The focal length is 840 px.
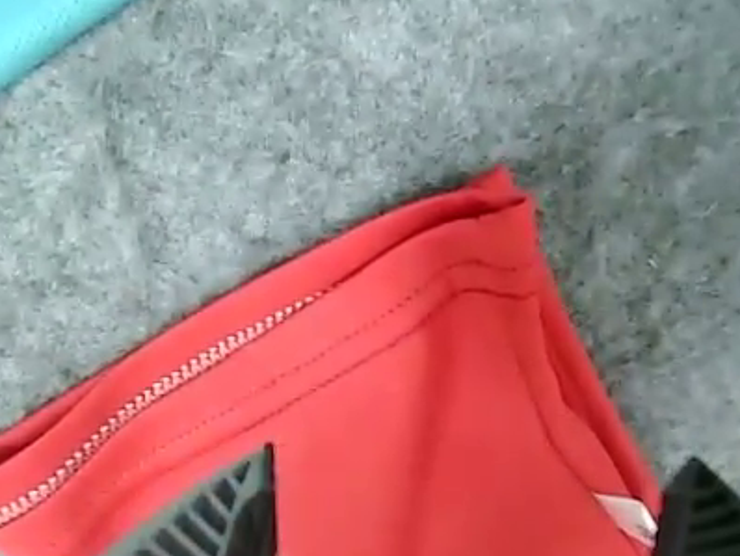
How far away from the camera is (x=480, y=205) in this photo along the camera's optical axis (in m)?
0.180

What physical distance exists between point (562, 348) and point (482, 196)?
45 millimetres

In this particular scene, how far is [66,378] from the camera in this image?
0.616 ft

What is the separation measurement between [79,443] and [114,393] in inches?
0.62

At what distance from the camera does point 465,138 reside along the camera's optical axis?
0.581 ft

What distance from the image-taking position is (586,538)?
21.6 centimetres

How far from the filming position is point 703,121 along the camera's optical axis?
0.185 metres

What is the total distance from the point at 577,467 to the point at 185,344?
10.1cm

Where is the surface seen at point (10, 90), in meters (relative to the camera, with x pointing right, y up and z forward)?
(-0.069, 0.036, 0.162)

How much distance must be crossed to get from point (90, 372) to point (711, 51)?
0.149 metres

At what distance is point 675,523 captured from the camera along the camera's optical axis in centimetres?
10.8

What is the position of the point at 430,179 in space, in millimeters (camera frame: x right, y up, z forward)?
(12, 20, 178)

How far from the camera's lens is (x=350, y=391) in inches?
7.69

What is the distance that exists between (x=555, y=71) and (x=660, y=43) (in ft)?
0.073

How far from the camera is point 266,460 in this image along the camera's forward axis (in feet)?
0.406

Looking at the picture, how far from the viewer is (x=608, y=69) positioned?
0.179 meters

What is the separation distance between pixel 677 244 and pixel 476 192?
5.1 cm

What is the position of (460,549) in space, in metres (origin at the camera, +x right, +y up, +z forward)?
(0.024, -0.071, 0.218)
